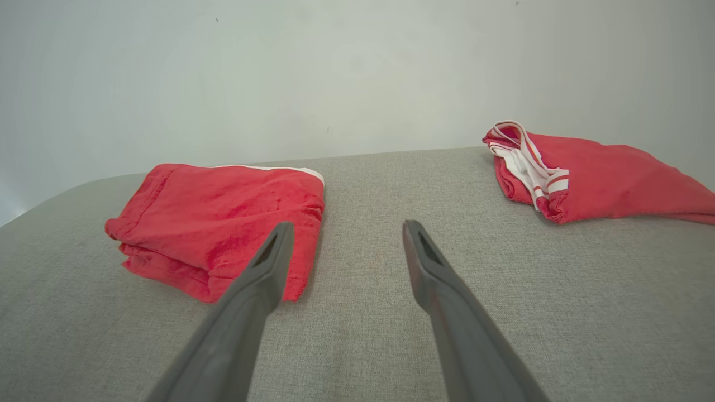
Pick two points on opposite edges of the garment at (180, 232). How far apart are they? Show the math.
True size ≈ 17.2 cm
Opposite edges: (105, 231), (317, 236)
Apparent size = √((317 - 105)² + (236 - 231)²) = 212 px
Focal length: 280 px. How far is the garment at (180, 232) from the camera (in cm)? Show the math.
Distance = focal length × true size / apparent size = 280 × 17.2 / 212 = 22.7 cm
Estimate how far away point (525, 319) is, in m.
0.186
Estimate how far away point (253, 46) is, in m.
0.564
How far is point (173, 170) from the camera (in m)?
0.274
